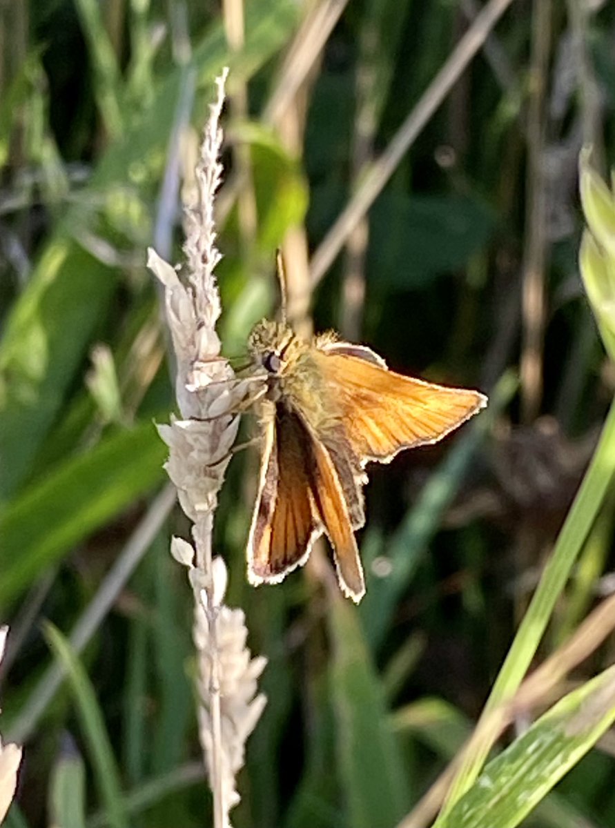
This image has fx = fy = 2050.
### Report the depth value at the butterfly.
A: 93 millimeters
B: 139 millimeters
B

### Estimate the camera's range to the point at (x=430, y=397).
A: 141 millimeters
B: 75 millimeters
A

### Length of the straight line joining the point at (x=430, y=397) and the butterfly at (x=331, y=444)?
8 millimeters.

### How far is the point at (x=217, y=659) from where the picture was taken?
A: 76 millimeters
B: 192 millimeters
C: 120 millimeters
C

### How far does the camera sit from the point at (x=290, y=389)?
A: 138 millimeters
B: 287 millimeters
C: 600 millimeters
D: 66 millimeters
A

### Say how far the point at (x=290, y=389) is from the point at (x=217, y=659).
24 millimeters.

